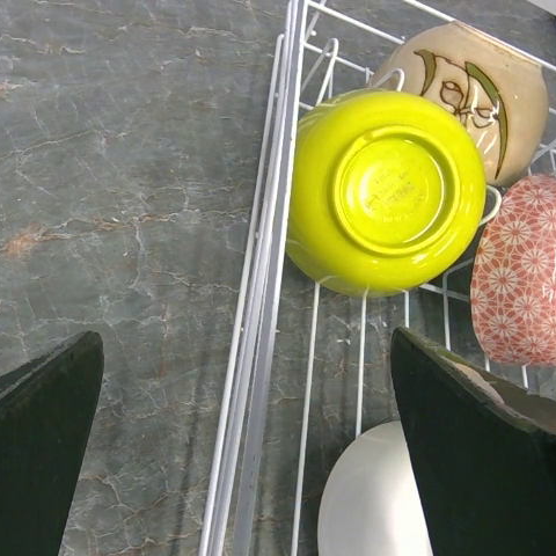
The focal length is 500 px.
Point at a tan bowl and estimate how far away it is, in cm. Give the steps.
Pixel: (470, 81)
Endpoints: (409, 40), (538, 142)
Apparent span = sqrt((538 - 409)**2 + (142 - 40)**2) = 164 px
True span ~ 9.5 cm
Depth = focal length * true span / apparent span = 500 * 9.5 / 164 = 29.0 cm
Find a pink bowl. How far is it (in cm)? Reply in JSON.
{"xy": [551, 269], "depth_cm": 24.7}
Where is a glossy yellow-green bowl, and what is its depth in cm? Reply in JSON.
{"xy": [386, 185], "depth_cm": 22.7}
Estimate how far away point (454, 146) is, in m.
0.227
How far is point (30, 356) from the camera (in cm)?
24.3
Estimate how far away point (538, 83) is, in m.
0.278
